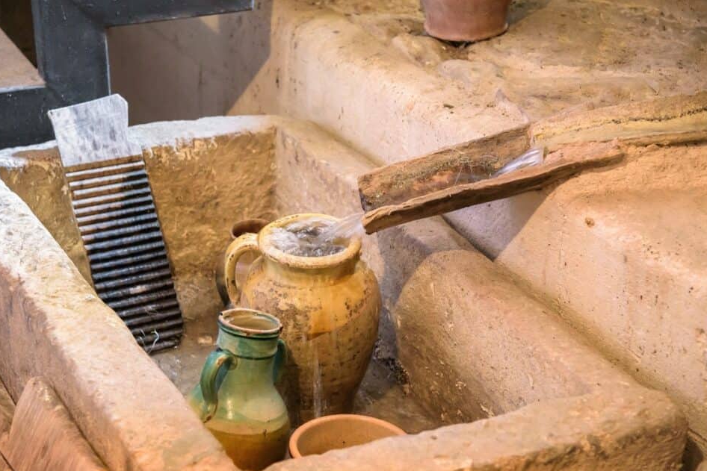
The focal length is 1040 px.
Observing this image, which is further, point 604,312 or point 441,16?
point 441,16

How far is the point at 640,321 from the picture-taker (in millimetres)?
2395

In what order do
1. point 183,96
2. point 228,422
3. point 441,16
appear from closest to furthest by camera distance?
1. point 228,422
2. point 441,16
3. point 183,96

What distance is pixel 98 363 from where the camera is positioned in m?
2.21

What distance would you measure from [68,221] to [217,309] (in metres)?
0.59

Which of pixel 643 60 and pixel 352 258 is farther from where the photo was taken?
pixel 643 60

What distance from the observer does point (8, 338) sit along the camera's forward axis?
2.61 m

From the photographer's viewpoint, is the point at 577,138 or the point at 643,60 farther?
the point at 643,60

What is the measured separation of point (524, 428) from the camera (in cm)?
208

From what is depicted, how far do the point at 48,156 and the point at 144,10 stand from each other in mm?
716

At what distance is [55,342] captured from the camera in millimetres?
2285

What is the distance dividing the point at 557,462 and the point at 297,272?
87 cm

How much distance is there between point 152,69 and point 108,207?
2.61 metres

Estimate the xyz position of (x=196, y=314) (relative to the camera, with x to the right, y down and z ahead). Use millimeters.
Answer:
(-539, 272, 3552)

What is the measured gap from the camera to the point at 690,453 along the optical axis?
2.31m

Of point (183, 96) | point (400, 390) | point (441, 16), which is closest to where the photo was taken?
point (400, 390)

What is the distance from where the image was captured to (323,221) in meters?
2.82

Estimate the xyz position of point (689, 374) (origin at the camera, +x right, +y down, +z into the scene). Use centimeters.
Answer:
(74, 30, 229)

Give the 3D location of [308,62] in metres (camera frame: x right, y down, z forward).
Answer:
(-0.16, -0.63, 3.74)

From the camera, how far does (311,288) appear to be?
2636mm

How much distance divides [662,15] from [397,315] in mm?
1604

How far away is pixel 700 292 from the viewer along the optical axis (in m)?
2.24

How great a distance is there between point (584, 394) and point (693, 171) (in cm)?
77
